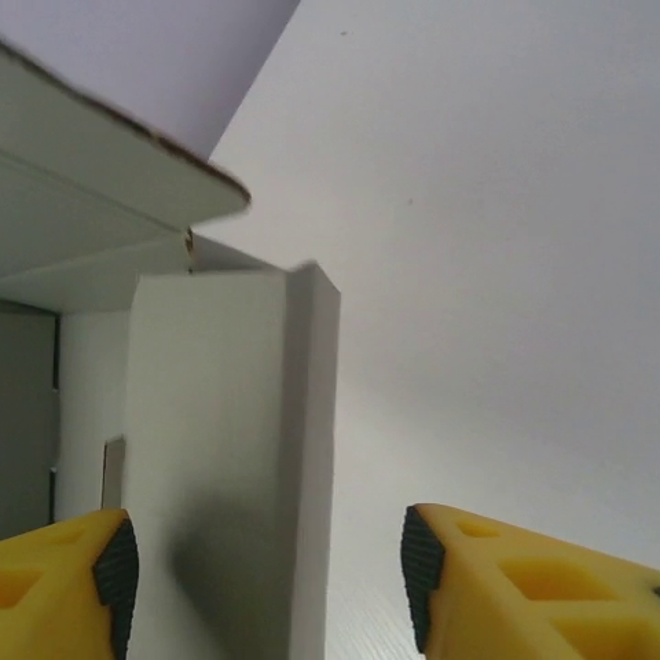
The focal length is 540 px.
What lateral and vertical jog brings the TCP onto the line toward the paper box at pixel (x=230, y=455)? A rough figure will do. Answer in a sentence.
The offset is 1 cm to the left and 1 cm up.
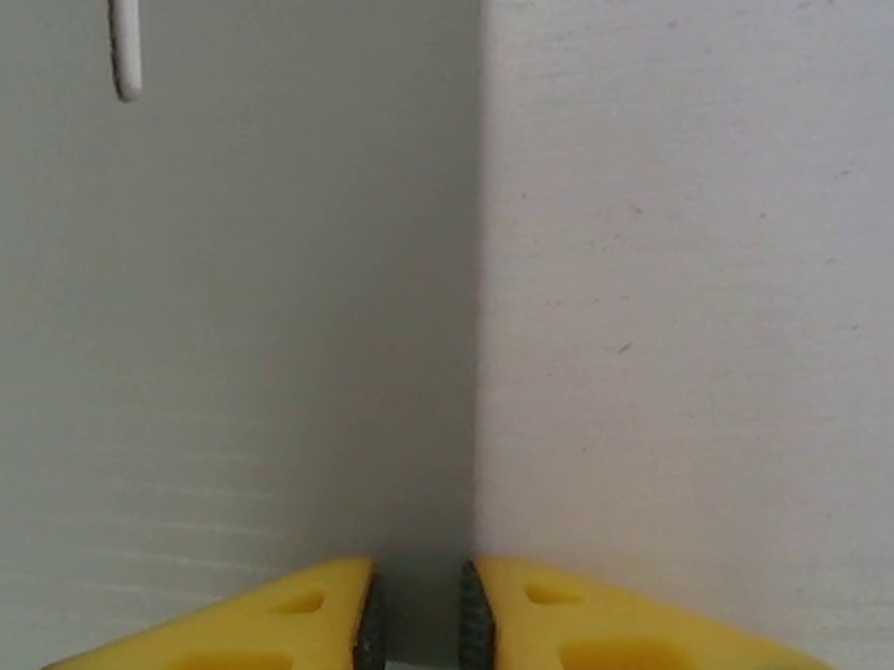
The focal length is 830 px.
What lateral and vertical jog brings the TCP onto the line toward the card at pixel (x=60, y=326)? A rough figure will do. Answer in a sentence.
The offset is 4 cm to the left and 3 cm up.
